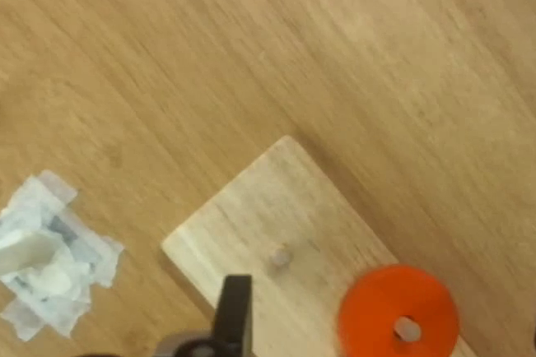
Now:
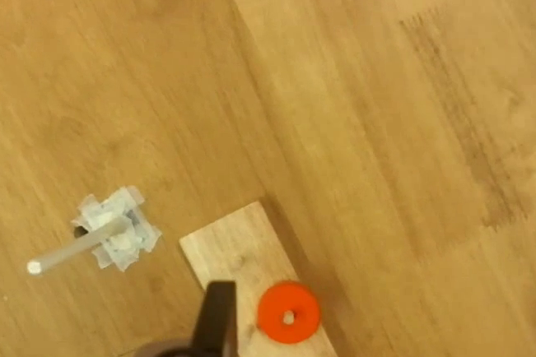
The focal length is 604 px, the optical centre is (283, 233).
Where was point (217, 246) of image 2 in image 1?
[234, 236]
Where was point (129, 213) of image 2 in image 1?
[54, 223]
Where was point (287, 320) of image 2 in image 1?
[402, 338]
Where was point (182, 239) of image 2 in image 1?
[165, 242]
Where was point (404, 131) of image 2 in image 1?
out of view
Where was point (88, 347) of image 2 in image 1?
out of view
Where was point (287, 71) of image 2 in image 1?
out of view
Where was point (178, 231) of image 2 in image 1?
[154, 232]
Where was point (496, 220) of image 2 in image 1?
out of view
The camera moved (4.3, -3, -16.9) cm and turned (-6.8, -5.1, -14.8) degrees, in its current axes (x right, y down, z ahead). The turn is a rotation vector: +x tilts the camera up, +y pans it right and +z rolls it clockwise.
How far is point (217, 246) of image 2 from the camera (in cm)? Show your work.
Same point in image 1: (234, 236)
Lens distortion: small
Without the rotation = (234, 236) rotated by (6.8, 5.1, 14.8) degrees = (297, 159)
Shift in y = 159 - 246 = -87 px
Pixels from centre = 159 - 233 = -74 px
Depth = (focal length * move down - pixels from centre * move ahead) / shift = (604 * (-3) - (-74) * (-16.9)) / (-87) = (-1812 - 1250.6) / (-87) = -3062.6 / (-87) = 35.2 cm
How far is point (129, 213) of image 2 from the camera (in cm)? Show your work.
Same point in image 1: (54, 223)
Lens distortion: small
Without the rotation = (54, 223) rotated by (6.8, 5.1, 14.8) degrees = (129, 102)
Shift in y = 102 - 213 = -111 px
Pixels from centre = 102 - 233 = -131 px
Depth = (focal length * move down - pixels from centre * move ahead) / shift = (604 * (-3) - (-131) * (-16.9)) / (-111) = (-1812 - 2213.9) / (-111) = -4025.9 / (-111) = 36.3 cm
